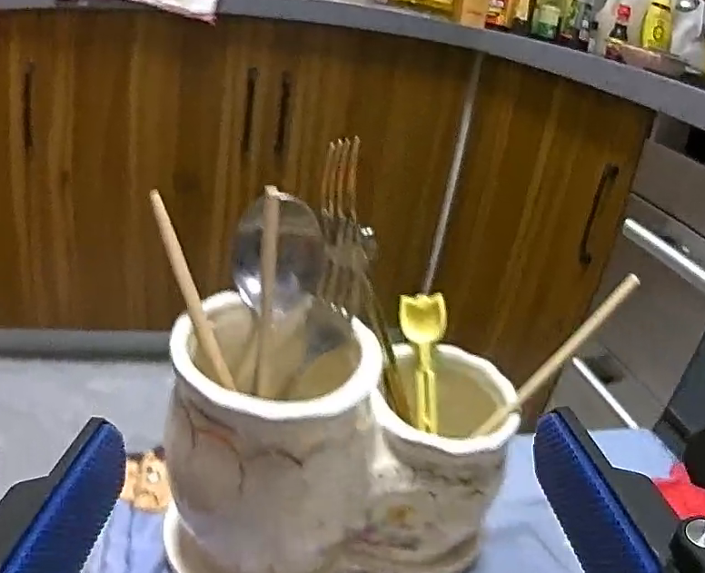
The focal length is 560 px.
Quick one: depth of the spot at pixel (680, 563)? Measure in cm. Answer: 6.8
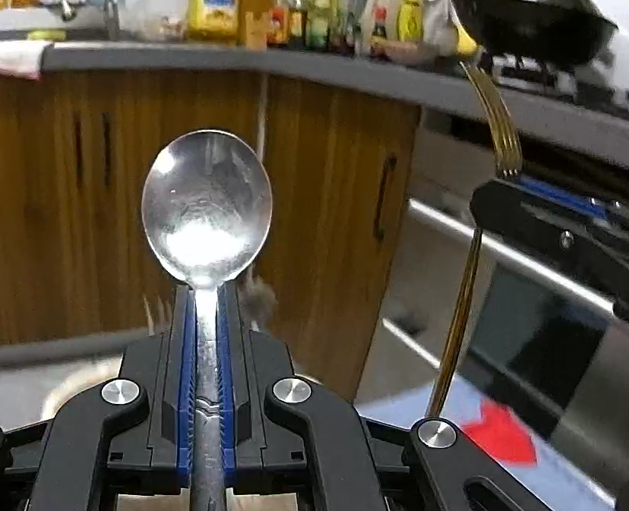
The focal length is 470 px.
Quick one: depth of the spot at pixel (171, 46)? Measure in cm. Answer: 86.1
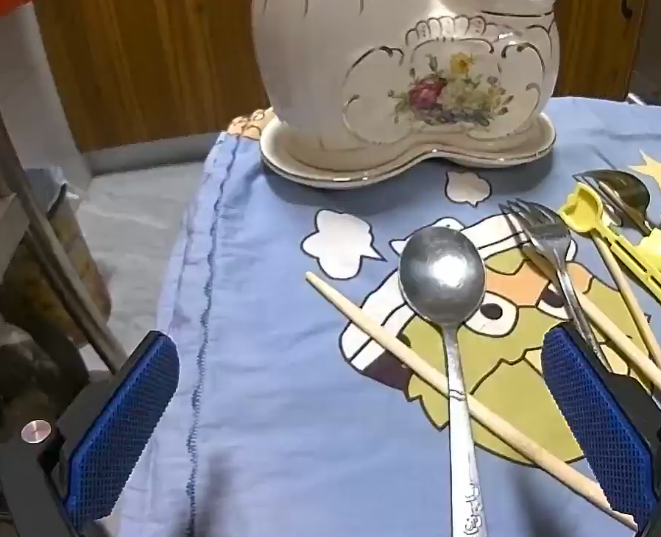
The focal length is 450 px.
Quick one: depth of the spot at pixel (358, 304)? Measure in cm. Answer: 20.4
